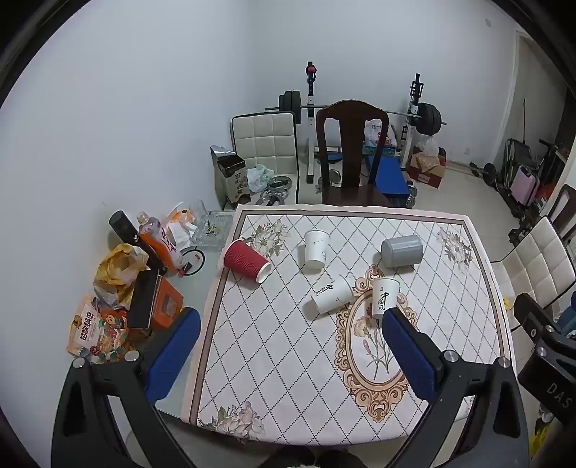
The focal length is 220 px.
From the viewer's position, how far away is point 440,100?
62.05 inches

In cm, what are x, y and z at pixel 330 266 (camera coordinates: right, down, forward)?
(11.2, 6.3, 59.7)

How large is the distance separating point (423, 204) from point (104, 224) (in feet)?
7.22

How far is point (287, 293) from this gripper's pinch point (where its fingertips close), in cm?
43.7

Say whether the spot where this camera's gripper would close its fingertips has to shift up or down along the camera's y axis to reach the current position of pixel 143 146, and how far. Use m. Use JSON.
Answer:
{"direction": "up", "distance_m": 0.353}

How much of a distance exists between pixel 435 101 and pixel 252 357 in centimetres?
268.2

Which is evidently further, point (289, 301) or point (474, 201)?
point (474, 201)

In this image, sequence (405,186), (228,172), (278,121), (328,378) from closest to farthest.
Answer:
(328,378) < (228,172) < (278,121) < (405,186)

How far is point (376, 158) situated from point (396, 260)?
89.8cm

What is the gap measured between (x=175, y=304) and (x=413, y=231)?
0.75 m

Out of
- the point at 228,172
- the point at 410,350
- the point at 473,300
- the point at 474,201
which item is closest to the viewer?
the point at 410,350

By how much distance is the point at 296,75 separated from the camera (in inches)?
65.00

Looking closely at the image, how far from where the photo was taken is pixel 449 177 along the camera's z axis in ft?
6.66

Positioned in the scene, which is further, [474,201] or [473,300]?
[474,201]

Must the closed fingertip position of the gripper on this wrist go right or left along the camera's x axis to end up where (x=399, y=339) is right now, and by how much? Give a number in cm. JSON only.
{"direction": "right", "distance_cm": 5.3}

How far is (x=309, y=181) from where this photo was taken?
6.609 ft

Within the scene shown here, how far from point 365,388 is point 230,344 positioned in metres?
0.33

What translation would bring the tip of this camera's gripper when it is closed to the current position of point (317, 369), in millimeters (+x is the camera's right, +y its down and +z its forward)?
(63, 243, 302)

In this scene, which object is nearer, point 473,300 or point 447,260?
point 473,300

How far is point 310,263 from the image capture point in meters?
0.57

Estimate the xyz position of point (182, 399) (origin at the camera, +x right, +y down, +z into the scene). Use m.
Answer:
(-0.259, 0.378, 0.390)

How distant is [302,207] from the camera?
0.75 meters

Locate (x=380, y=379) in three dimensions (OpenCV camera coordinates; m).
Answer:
(0.203, 0.303, 0.397)

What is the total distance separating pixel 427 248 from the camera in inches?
23.64

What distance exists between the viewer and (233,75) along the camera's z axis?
1122 millimetres

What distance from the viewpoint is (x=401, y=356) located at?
0.09 m
